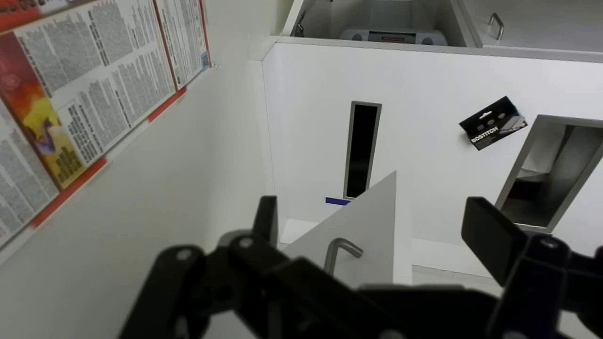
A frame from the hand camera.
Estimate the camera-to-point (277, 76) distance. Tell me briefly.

Somewhere near 823 millimetres.

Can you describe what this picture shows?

A black gripper is in front of white cabinetry with an open door, an open drawer holding a grey device, a small black Bostitch box on a white surface with cutouts, and printed sheets on the wall to the left.

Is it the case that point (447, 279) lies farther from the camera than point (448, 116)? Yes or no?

Yes.

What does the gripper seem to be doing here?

Possibly opening or closing a cabinet door

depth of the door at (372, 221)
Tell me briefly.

It's about 287 millimetres away.

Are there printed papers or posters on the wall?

Yes, there are.

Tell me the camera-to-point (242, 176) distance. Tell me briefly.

761 millimetres, roughly.

